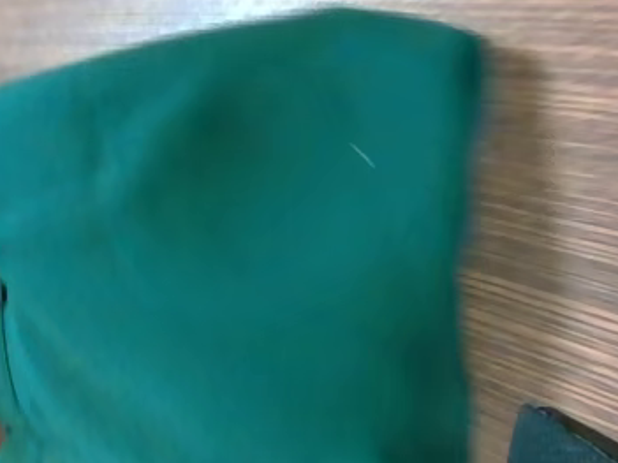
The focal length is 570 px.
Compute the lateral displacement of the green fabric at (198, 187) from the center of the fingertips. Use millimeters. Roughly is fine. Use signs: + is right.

-20

